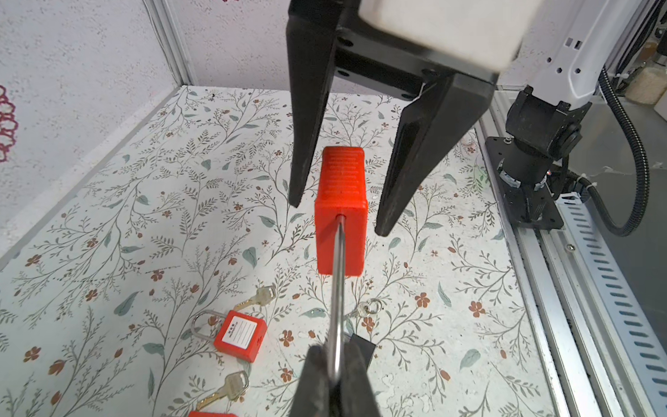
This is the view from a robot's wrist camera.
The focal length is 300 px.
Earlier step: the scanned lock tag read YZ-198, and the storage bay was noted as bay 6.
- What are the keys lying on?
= The keys are lying on a sheet with a floral pattern.
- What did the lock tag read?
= YZ-198
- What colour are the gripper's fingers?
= The gripper's fingers are black.
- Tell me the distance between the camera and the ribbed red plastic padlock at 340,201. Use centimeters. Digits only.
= 11.8
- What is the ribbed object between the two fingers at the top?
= It is a padlock with a ribbed body.
